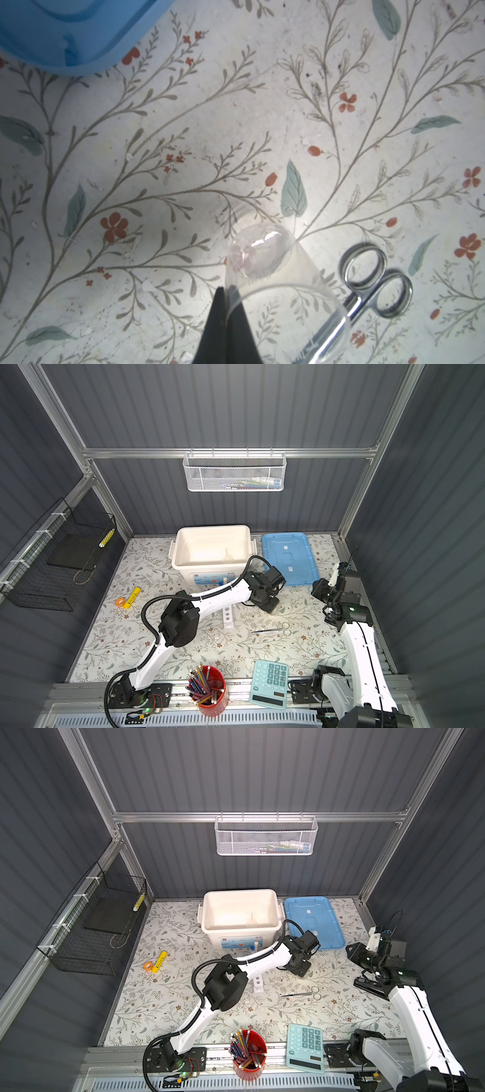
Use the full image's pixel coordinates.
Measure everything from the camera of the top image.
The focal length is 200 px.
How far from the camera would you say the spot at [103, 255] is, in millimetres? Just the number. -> 112
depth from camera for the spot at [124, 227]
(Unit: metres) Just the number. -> 0.112
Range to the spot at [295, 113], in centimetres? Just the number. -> 12.3
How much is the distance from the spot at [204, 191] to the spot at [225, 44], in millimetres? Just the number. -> 77
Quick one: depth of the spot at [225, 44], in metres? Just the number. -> 0.111
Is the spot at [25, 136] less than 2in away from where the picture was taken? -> Nope.
